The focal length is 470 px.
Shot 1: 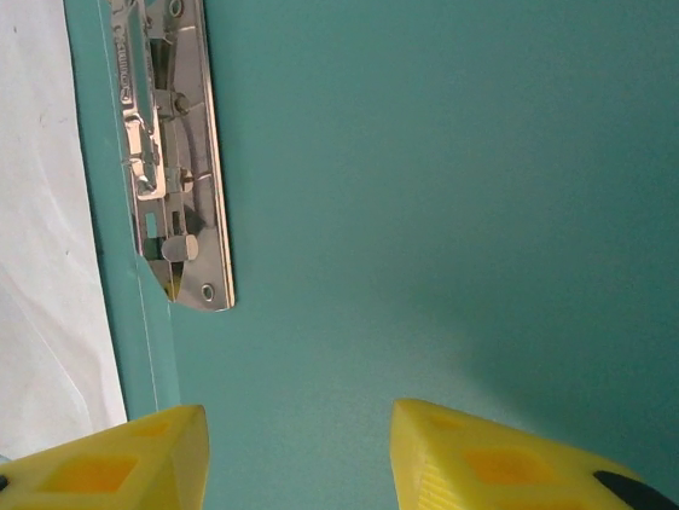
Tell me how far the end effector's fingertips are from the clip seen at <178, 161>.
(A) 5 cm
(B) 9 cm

B

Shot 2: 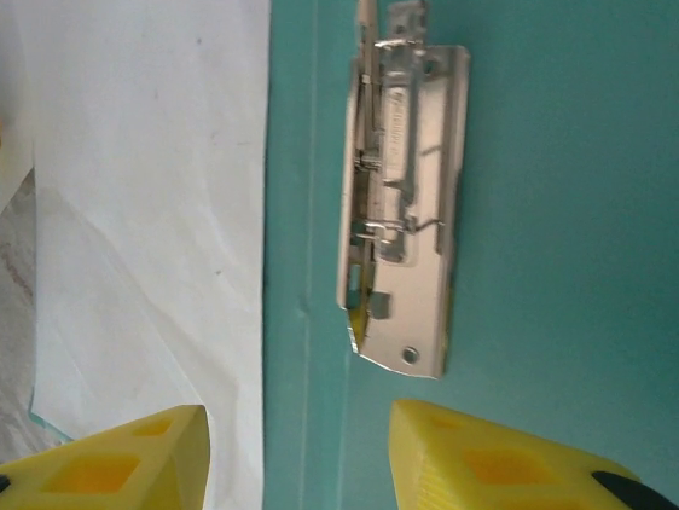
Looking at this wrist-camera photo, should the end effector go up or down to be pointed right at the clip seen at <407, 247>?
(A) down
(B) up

B

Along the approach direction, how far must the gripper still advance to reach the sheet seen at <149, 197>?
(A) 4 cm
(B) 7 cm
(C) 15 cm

C

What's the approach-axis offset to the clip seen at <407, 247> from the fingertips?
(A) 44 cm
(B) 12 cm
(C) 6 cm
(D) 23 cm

C

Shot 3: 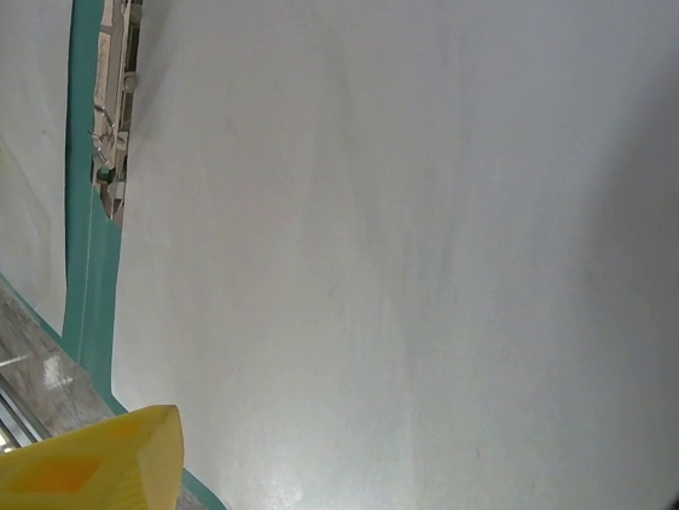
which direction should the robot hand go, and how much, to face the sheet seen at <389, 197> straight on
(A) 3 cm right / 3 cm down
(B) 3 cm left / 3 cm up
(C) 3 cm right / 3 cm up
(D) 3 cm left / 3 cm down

C

